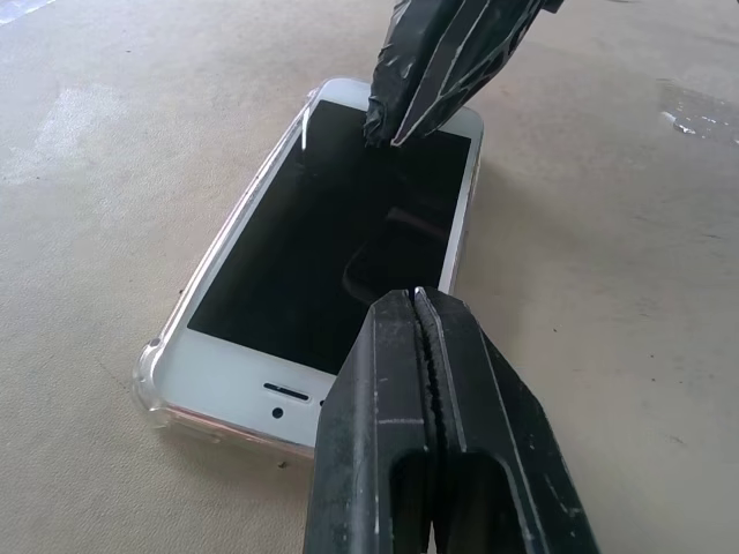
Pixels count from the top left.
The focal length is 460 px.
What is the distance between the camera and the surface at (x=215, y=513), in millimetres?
89 mm, roughly.

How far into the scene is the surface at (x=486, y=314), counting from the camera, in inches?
The depth is 4.8 in.

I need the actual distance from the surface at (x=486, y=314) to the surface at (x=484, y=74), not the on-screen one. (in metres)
I get 0.068 m.

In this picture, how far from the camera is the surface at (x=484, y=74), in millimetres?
Its depth is about 128 mm.

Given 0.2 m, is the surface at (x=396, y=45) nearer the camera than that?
Yes.

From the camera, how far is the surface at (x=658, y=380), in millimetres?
Estimated at 117 mm.

